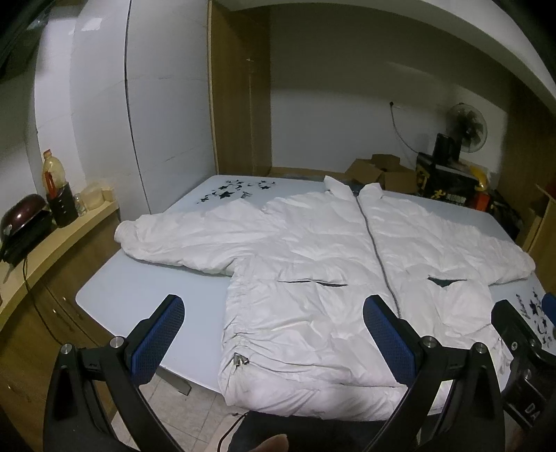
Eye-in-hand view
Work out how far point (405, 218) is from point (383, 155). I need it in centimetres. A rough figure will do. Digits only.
143
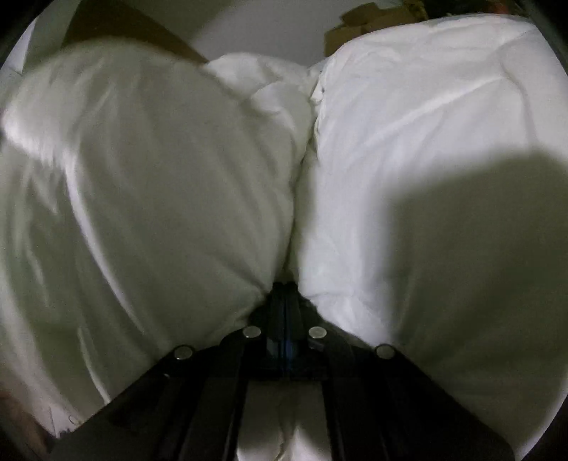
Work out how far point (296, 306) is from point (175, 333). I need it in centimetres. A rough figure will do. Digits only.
5
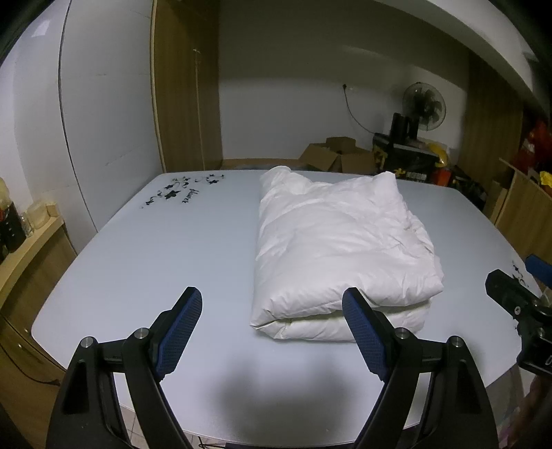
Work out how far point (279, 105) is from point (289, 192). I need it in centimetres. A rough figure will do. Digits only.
153
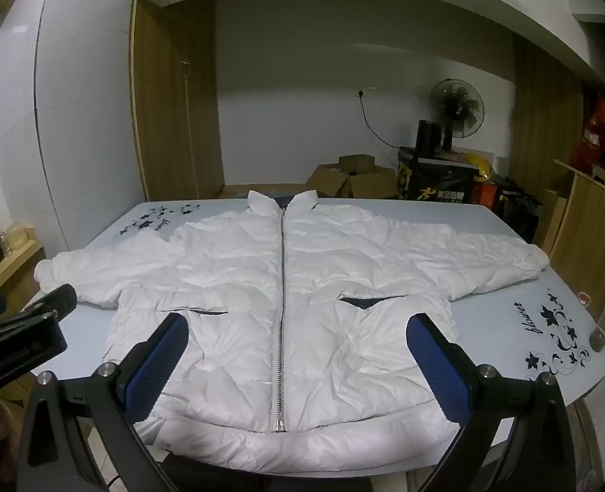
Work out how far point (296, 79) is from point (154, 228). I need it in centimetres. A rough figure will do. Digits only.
151
